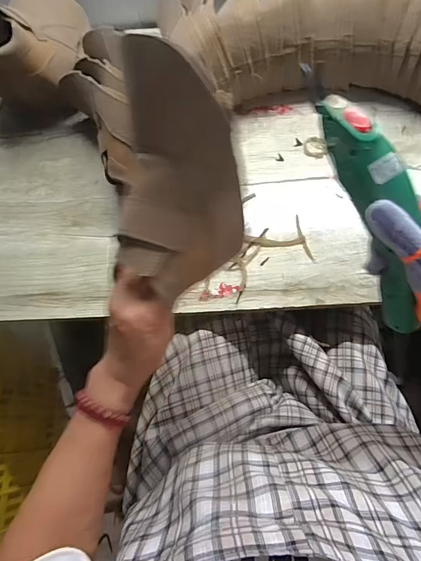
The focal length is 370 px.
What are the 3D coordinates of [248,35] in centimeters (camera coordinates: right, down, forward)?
(6.2, -37.5, 56.9)

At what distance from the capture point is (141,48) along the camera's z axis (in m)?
0.294

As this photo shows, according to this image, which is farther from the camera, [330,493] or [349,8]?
[349,8]

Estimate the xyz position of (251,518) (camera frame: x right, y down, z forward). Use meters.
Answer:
(0.027, 0.148, 0.227)

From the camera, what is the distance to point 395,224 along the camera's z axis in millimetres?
255

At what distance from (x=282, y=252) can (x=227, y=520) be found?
0.392 metres

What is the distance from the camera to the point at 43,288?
0.573 meters

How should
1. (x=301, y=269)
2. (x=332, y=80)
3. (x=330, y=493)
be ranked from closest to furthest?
(x=330, y=493), (x=301, y=269), (x=332, y=80)

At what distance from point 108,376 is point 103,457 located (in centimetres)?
7.9

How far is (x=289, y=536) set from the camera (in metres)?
0.205

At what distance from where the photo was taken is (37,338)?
2.909ft

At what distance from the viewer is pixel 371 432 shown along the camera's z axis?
13.02 inches

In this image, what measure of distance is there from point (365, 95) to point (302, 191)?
237 mm

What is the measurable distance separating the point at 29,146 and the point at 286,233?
48.4cm

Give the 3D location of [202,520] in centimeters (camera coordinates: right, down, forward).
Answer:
(-0.3, 15.1, 23.3)

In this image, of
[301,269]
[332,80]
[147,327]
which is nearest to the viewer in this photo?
[147,327]

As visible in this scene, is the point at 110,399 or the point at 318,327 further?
the point at 318,327

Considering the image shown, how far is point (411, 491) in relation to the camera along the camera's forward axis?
259mm

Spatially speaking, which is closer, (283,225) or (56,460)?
(56,460)

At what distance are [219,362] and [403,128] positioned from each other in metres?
0.516

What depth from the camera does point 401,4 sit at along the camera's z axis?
540mm

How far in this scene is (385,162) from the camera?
0.857 feet

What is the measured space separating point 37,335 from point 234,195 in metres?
0.721
